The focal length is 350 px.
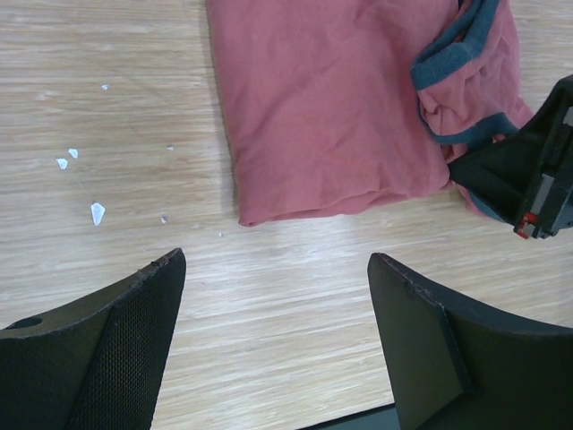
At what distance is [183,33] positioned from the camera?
0.254 m

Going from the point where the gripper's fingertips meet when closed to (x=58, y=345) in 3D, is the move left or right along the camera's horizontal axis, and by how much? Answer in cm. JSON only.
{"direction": "left", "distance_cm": 3.9}

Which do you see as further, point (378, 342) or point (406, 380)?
point (378, 342)

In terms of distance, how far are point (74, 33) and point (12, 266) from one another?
0.167m

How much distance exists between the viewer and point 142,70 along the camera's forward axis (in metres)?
0.250

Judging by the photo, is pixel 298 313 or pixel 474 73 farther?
pixel 298 313

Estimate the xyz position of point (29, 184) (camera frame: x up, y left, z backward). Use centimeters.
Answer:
(2.2, 17.8, -24.1)

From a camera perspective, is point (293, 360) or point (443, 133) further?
point (293, 360)

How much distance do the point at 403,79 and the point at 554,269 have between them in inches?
11.55

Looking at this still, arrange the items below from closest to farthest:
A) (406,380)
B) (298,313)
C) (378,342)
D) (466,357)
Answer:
(466,357), (406,380), (298,313), (378,342)

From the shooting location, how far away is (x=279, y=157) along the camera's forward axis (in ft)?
0.877

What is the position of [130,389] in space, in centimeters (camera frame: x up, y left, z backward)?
(-4.7, 4.3, -9.5)

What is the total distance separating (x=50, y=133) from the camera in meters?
0.240

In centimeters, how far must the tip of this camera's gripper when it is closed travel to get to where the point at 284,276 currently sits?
15.8

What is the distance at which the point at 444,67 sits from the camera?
0.753 ft

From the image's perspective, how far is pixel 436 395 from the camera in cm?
8.8

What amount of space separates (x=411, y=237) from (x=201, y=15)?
0.258 meters

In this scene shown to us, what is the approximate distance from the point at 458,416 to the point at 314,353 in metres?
0.257

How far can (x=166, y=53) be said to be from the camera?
0.828 feet

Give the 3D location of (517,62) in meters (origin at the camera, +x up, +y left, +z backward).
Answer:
(0.138, -0.205, -0.310)

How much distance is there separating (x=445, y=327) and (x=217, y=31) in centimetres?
25.2

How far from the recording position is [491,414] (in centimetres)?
6.9

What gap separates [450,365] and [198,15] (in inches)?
10.71

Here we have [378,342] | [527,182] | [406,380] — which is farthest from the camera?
[378,342]

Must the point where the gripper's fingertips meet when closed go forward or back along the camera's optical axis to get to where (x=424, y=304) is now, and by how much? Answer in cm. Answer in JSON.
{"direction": "back", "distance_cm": 5.5}

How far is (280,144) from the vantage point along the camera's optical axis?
0.266 metres

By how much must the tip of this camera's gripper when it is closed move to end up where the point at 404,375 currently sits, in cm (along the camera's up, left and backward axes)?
(-3.2, -4.0, 3.9)
